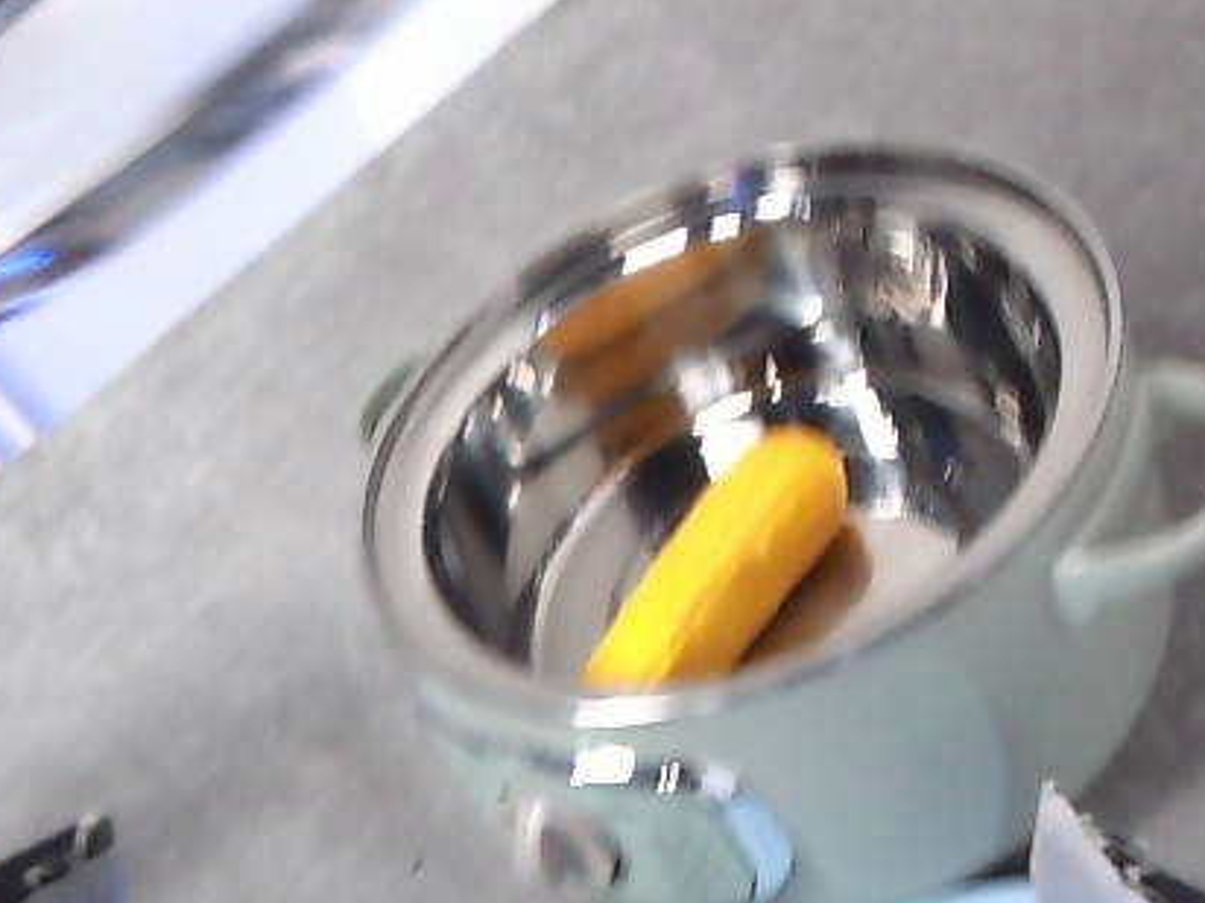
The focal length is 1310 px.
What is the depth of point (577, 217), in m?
0.763
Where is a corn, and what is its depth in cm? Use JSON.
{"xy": [720, 556], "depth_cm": 42.8}
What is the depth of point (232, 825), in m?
0.551
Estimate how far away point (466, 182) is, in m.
0.846
